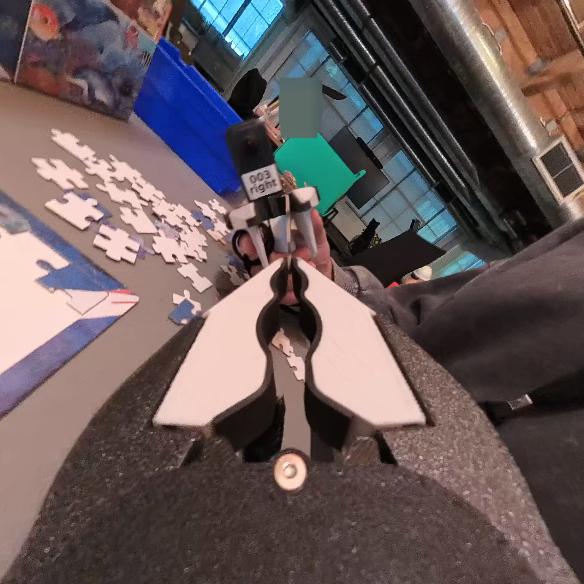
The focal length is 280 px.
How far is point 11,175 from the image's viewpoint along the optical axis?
0.201m

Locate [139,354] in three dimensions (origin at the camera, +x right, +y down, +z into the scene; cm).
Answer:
(-9.9, 4.0, 18.6)

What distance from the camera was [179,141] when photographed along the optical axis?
46.8 centimetres

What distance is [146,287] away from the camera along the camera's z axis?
0.749 ft

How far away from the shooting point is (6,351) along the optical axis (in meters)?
0.134

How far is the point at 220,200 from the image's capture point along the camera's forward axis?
0.492 metres

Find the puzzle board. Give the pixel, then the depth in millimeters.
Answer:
(76, 330), 165 millimeters

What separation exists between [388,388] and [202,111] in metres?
0.506

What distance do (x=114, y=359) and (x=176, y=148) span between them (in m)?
0.423

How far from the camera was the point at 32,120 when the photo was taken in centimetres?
25.6

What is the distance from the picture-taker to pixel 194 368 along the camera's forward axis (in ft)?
0.251

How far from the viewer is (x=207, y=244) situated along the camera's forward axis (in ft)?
1.157

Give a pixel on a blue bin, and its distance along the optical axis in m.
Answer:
[182, 124], 0.454 m

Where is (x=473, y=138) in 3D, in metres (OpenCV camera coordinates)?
(2.789, -2.375, 4.318)

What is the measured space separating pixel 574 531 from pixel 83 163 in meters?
0.454

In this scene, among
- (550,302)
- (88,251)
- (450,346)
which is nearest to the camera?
(88,251)

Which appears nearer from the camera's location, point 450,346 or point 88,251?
point 88,251

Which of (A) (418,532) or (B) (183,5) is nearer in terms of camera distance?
(A) (418,532)

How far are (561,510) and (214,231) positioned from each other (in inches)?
16.05
